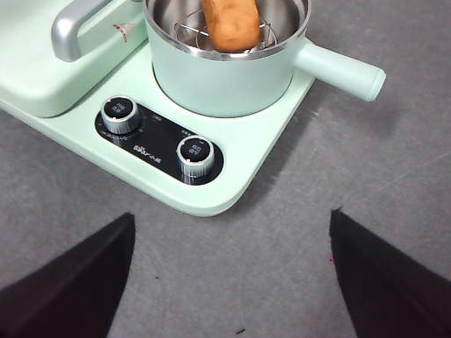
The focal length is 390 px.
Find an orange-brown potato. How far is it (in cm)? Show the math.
Location: (230, 13)
Endpoints: (205, 18), (256, 9)
Span in the image = √((256 - 205)² + (18 - 9)²) = 52 px
Real span ≈ 5.0 cm
Depth = focal length · real span / span in the image = 390 · 5.0 / 52 = 37.5 cm
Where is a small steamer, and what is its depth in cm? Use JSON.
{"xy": [221, 69], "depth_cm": 33.6}
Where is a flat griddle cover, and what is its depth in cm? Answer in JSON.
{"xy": [24, 43], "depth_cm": 38.7}
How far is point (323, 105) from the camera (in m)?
0.481
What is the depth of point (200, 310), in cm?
34.0
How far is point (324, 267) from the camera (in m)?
0.368
